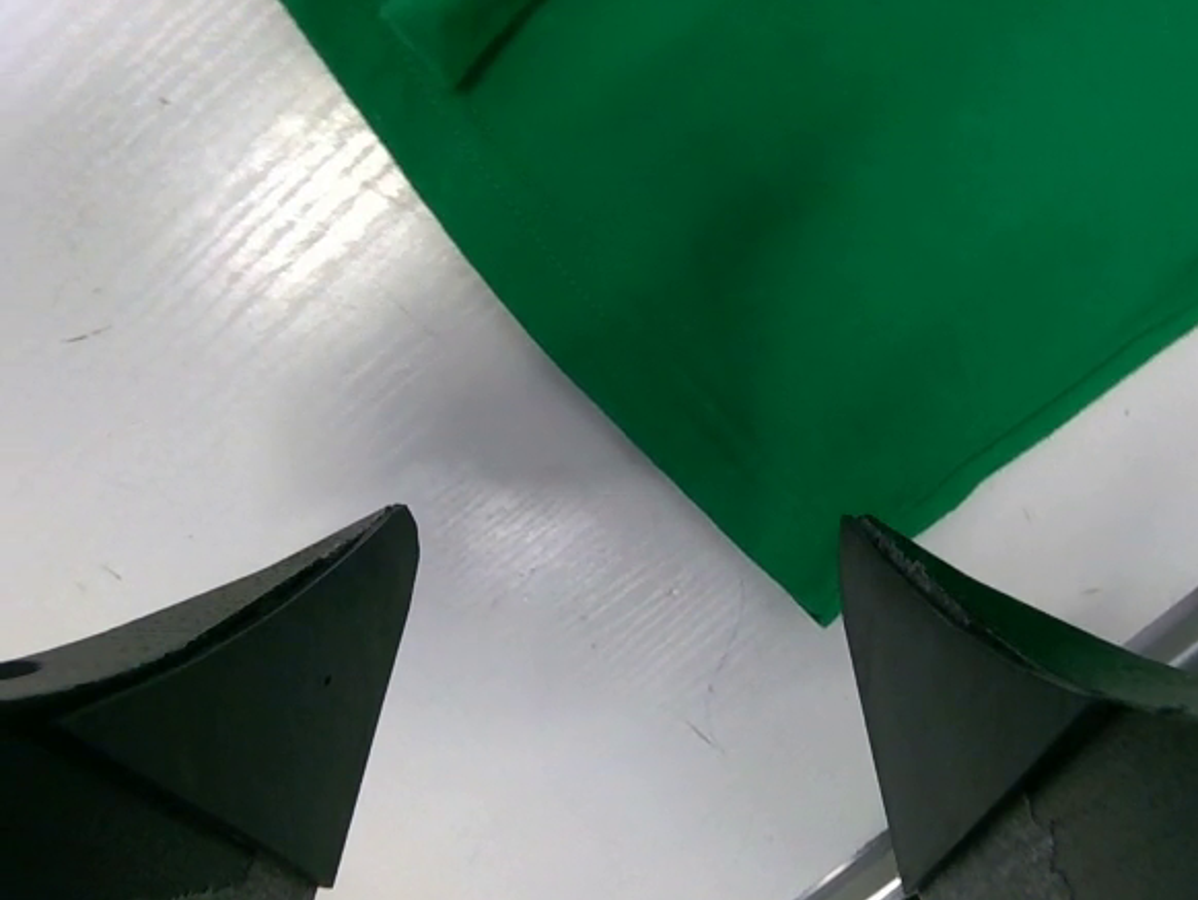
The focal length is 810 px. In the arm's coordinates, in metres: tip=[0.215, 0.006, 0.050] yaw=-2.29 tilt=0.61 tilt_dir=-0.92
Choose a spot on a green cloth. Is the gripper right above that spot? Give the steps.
Green cloth: pixel (844, 206)
Going straight down, the gripper lands at: (605, 451)
Offset right in the image ~ 0.055 m
Offset up in the image ~ 0.057 m
Image right, in the arm's axes = (cos(yaw), sin(yaw)) = (cos(-2.29), sin(-2.29)) = (-0.659, -0.752)
Image up, in the arm's axes = (-sin(yaw), cos(yaw)) = (0.752, -0.659)
Move = offset right * image right + offset up * image up = 0.055 * (-0.659, -0.752) + 0.057 * (0.752, -0.659) = (0.007, -0.079) m
New position = tip + move = (0.215, 0.006) + (0.007, -0.079) = (0.222, -0.073) m
Distance to move = sqrt(0.007**2 + (-0.079)**2) = 0.079 m
Lined up (within 0.02 m)? 0.079 >= 0.02, so no
